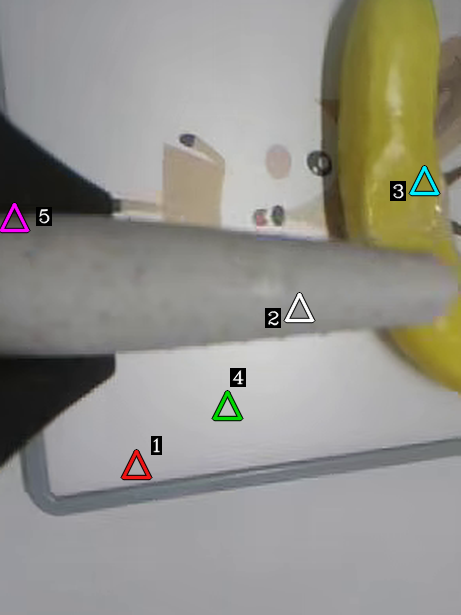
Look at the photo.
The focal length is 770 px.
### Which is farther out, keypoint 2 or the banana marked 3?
banana marked 3

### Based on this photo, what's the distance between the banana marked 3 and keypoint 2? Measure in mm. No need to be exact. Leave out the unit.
198

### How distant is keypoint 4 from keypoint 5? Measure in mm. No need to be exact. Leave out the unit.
222

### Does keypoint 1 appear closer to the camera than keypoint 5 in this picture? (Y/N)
N

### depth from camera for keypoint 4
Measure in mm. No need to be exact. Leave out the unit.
307

